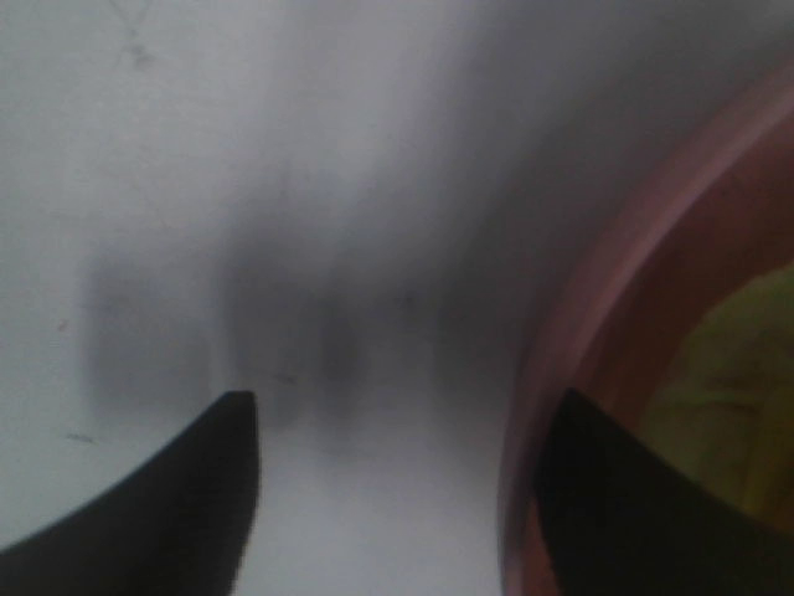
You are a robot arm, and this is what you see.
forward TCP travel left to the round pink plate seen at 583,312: 0.3in
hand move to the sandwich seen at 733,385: Right: 2.4in, up: 0.5in, back: 0.1in
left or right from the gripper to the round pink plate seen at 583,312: Right
